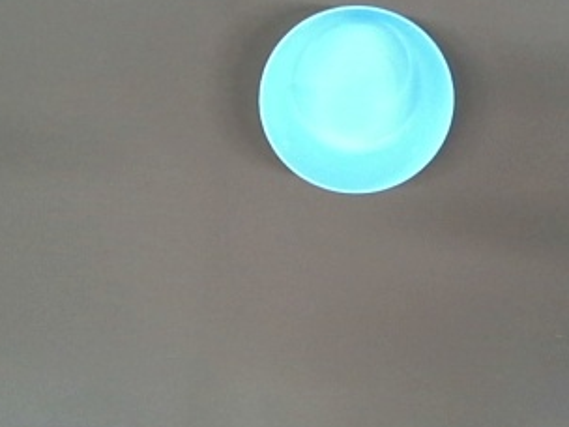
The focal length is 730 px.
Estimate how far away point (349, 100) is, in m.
0.49
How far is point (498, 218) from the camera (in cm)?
52.2
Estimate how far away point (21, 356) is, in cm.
56.9
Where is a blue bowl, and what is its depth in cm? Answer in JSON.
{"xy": [360, 98], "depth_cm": 48.5}
